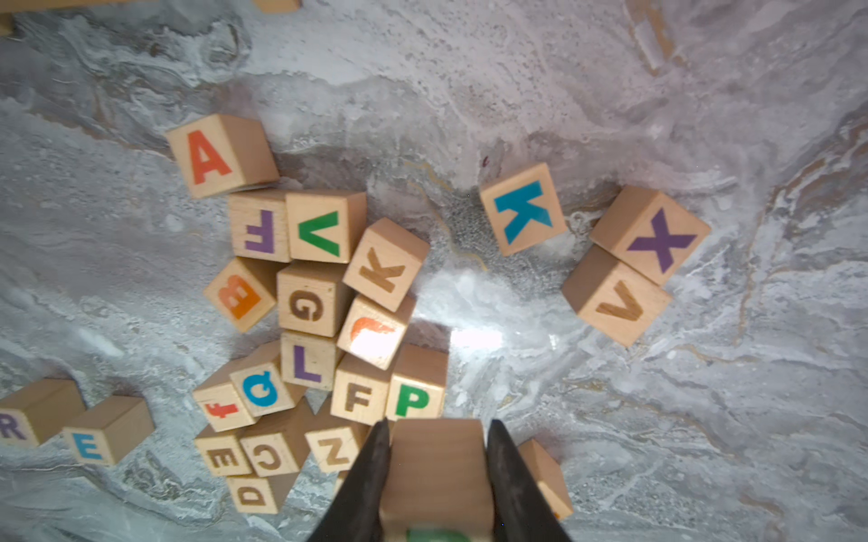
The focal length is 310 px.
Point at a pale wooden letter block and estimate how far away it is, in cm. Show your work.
Location: (613, 298)
Edges: (594, 326), (632, 269)
Size in the image = √((632 - 594)² + (326 - 269)²) = 69 px
Physical size ≈ 2.9 cm
Distance = focal length · physical size / size in the image = 310 · 2.9 / 69 = 13.0 cm
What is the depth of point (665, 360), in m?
0.176
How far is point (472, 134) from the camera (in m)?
0.152
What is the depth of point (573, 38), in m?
0.136
